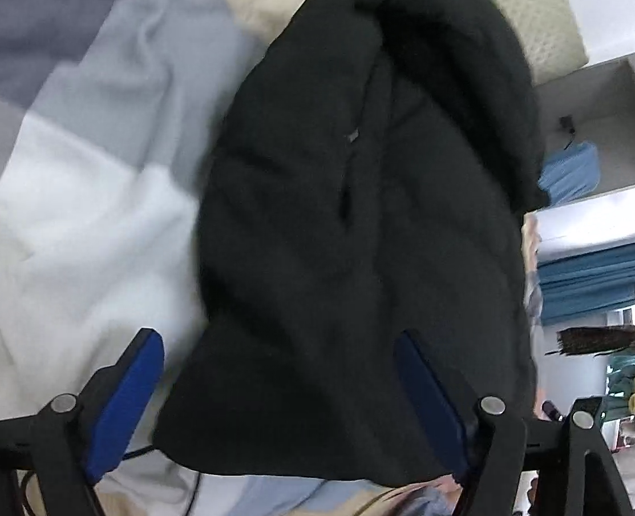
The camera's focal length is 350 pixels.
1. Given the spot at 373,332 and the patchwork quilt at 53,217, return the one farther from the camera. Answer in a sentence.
The farther one is the spot at 373,332.
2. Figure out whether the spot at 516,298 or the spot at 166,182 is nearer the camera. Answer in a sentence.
The spot at 166,182 is the nearer one.
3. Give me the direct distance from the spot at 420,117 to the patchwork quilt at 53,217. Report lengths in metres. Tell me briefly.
About 0.269 m.
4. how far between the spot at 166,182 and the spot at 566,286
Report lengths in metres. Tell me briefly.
Looks like 2.427 m.
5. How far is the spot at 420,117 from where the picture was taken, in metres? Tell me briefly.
Roughly 0.268 m from the viewpoint.
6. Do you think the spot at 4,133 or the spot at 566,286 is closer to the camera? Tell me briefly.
the spot at 4,133
